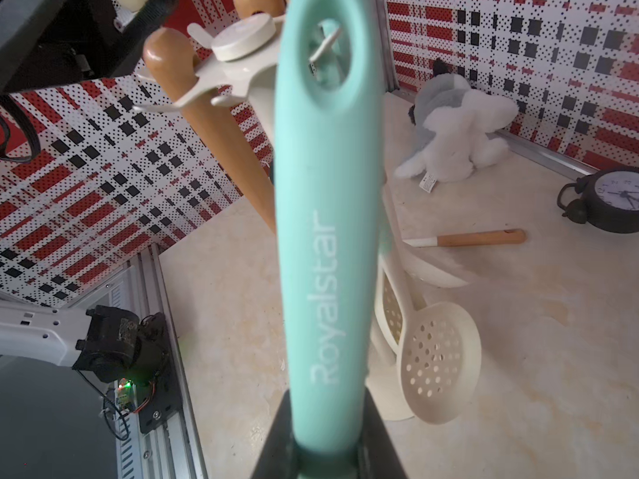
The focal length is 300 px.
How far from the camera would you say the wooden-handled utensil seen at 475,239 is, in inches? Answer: About 18.6 in
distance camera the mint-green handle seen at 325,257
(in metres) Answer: About 0.060 m
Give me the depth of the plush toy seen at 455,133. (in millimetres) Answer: About 488 mm
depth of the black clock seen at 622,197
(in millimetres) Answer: About 410 mm
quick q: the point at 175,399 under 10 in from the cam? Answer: No
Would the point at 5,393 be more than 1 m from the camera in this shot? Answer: No
